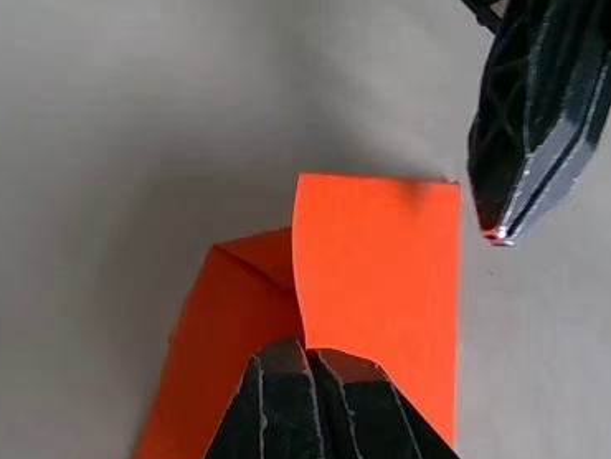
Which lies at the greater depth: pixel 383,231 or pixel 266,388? Of the pair pixel 383,231 and pixel 266,388, the one farther out is pixel 383,231.
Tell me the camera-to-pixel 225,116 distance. Along the camera's viewing axis, pixel 225,116 is 6.9 inches out.
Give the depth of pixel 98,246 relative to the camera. The distance between the lens and pixel 98,246 is 5.2 inches.
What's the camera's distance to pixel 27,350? The camera is separated from pixel 27,350 by 4.5 inches.
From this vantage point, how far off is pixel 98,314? From the lens, pixel 98,314 is about 4.9 inches away.
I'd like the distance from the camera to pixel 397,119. Seen from the camera, pixel 397,119 lies at a depth of 8.8 inches.
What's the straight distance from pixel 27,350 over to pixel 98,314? A string stretched from pixel 27,350 to pixel 98,314 would measure 0.6 inches.
